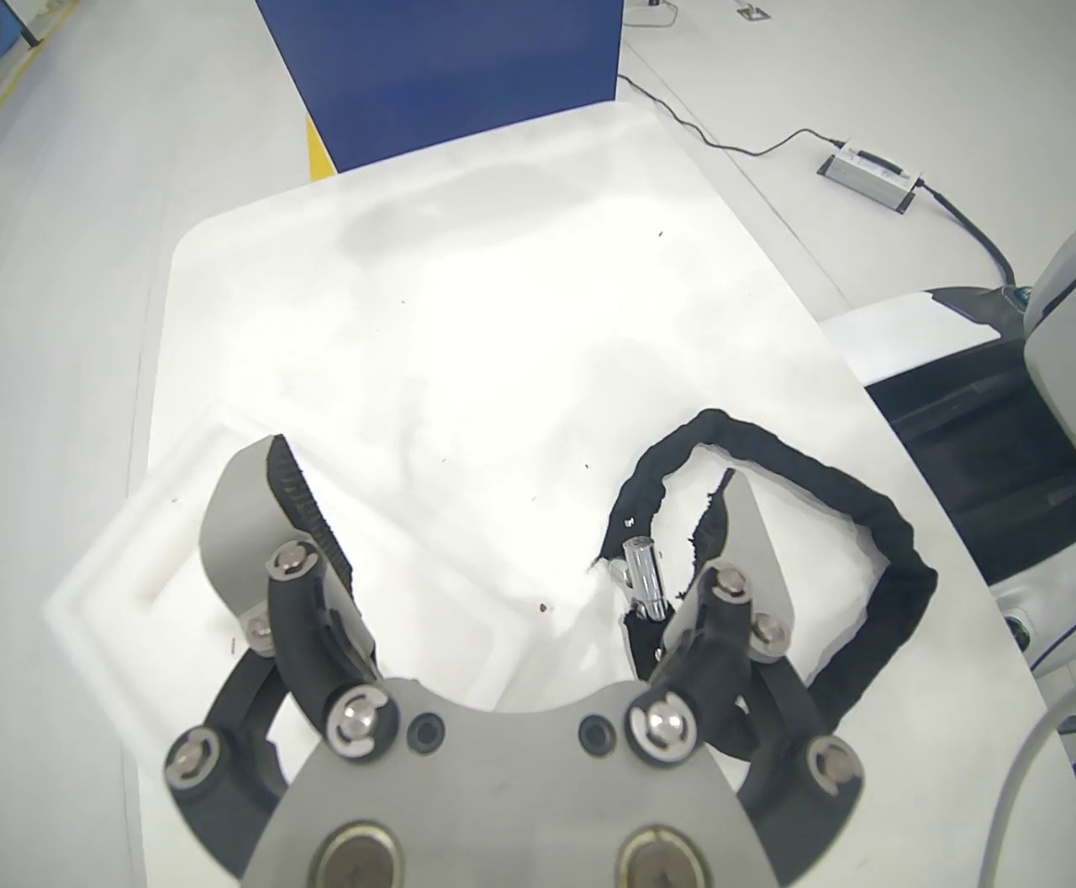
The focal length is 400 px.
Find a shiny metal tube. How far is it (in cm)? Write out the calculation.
Location: (644, 576)
Endpoints: (633, 538), (653, 620)
Apparent size = sqrt((653 - 633)^2 + (620 - 538)^2) = 84 px
Physical size ≈ 4.9 cm
Depth = focal length * physical size / apparent size = 400 * 4.9 / 84 = 23.3 cm
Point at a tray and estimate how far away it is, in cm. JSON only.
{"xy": [124, 579], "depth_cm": 27.3}
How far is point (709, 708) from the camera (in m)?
0.065
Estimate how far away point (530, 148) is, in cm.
45.6
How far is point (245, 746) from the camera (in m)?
0.070
